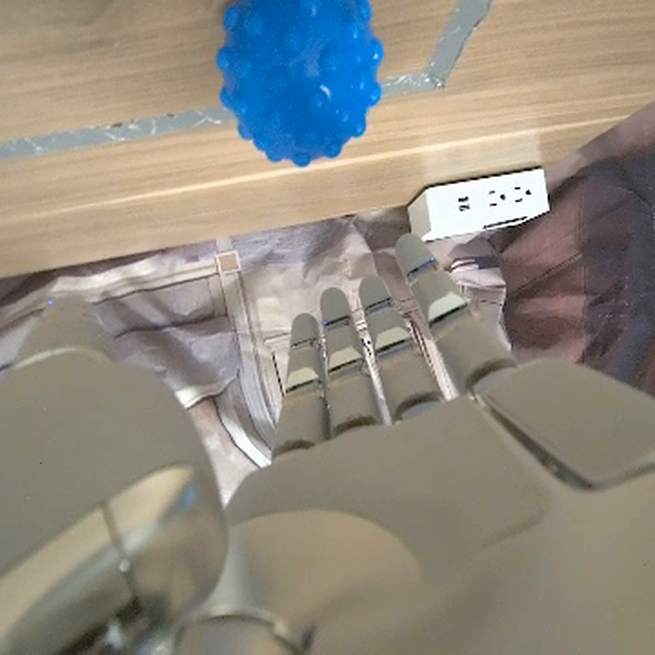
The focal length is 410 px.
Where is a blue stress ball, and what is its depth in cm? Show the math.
Location: (297, 60)
Edges: (224, 83), (377, 83)
Apparent span = 377 - 224 = 153 px
True span ≈ 5.4 cm
Depth = focal length * true span / apparent span = 410 * 5.4 / 153 = 14.5 cm
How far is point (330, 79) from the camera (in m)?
0.137
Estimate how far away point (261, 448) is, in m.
0.481
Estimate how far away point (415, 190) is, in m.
0.460
